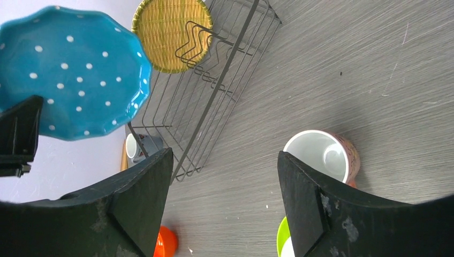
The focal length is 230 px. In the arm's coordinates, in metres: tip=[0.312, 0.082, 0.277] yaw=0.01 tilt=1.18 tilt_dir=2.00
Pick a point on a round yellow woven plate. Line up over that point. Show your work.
Round yellow woven plate: pixel (163, 16)
Where the gripper would land: (353, 156)
Error right in the image ≈ -0.294 m
Error up in the image ≈ 0.282 m
Image right, in the arm's axes = (cos(yaw), sin(yaw)) = (cos(0.01), sin(0.01)) = (1.000, 0.010)
Image up, in the arm's axes = (-sin(yaw), cos(yaw)) = (-0.010, 1.000)
Move = error right · image right + error up · image up = -0.294 · (1.000, 0.010) + 0.282 · (-0.010, 1.000) = (-0.297, 0.279) m
Goal = tip + move = (0.312, 0.082) + (-0.297, 0.279) = (0.015, 0.361) m
Distance to move = √((-0.297)² + 0.279²) = 0.407 m
Lined up before moving (within 0.02 m)? 0.407 ≥ 0.02, so no
